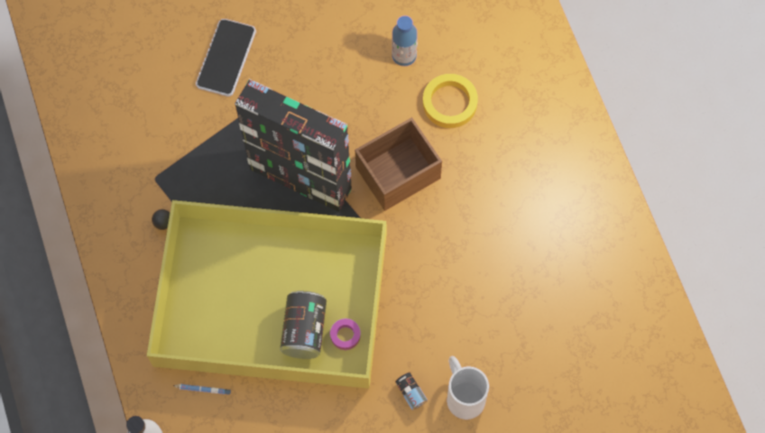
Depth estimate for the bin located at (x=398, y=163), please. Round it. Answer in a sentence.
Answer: The depth is 2.9 m.
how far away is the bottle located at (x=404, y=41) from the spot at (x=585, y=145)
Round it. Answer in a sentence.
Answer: They're about 0.4 m apart.
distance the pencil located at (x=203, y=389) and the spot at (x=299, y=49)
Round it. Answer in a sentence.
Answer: The distance is about 0.7 m.
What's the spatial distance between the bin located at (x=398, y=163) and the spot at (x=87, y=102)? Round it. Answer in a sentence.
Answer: I get 0.6 m.
